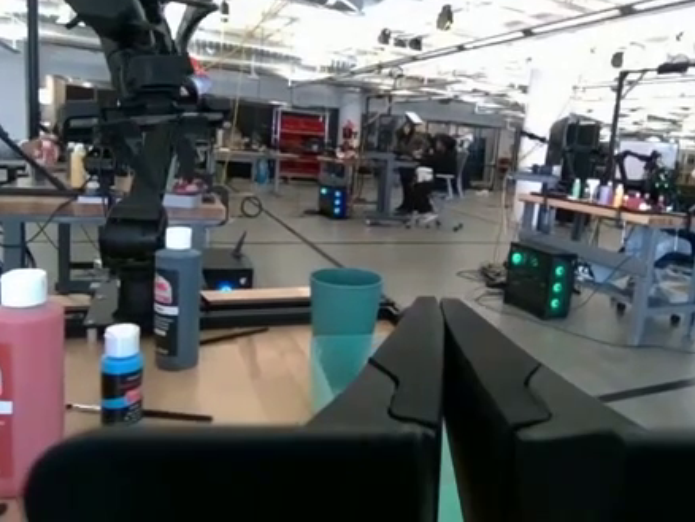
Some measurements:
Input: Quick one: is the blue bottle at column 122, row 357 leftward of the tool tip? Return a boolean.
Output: True
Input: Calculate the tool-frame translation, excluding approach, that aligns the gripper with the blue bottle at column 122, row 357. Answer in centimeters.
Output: left 24.4; down 19.9
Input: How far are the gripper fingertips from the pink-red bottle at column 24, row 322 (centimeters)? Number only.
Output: 36.6
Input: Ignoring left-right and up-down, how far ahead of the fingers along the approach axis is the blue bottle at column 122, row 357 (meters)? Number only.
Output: 0.277
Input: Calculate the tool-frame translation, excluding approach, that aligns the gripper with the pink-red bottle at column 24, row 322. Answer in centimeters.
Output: left 26.8; down 12.8
